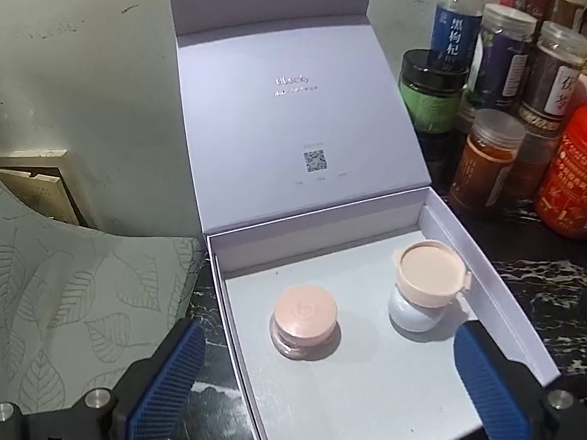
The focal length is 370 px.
### Of the pink-lidded jar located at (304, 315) and the box lid, which is physically wider?
The box lid

### Going by the photo, to move the leaf-patterned cushion located at (33, 310) to where the pink-lidded jar is, would you go right or left?
Right

### In camera-relative terms, what left/right, up/down and forward/back movement carries the box lid located at (297, 122) to the position of the leaf-patterned cushion located at (33, 310)?
Left by 55.8 cm, down by 27.4 cm and forward by 19.2 cm

### Going by the image alone, is the peach cap located at (431, 271) on the right or the left of the box lid?
Right

### To reach the peach cap located at (431, 271), which vertical direction in the picture must the box lid travel?
Down

### Is the lilac box located at (310, 177) to the right of the leaf-patterned cushion located at (33, 310) or to the left of it, in the image?
Right

### Measured from the camera, is the peach cap located at (431, 271) closer or farther than the leaf-patterned cushion located at (33, 310)?
Closer

